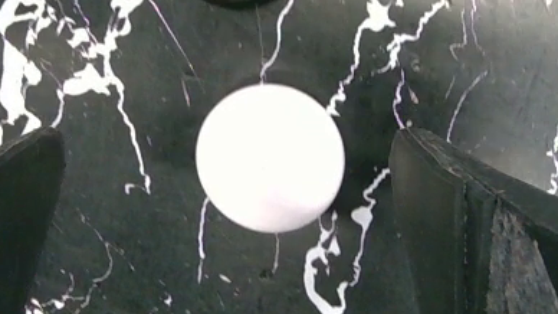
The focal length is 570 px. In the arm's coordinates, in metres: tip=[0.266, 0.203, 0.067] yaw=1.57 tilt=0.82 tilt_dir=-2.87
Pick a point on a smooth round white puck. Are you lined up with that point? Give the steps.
Smooth round white puck: pixel (271, 151)
Going straight down, the gripper lands at: (260, 115)
Offset right in the image ≈ 0.003 m
Offset up in the image ≈ -0.011 m
Image right, in the arm's axes = (cos(yaw), sin(yaw)) = (cos(1.57), sin(1.57)) = (0.001, 1.000)
Image up, in the arm's axes = (-sin(yaw), cos(yaw)) = (-1.000, 0.001)
Move = offset right * image right + offset up * image up = 0.003 * (0.001, 1.000) + (-0.011) * (-1.000, 0.001) = (0.011, 0.003) m
New position = tip + move = (0.266, 0.203) + (0.011, 0.003) = (0.277, 0.206) m
Length of the move = sqrt(0.011^2 + 0.003^2) = 0.011 m
Lined up (within 0.02 m)? 0.011 < 0.02, so yes
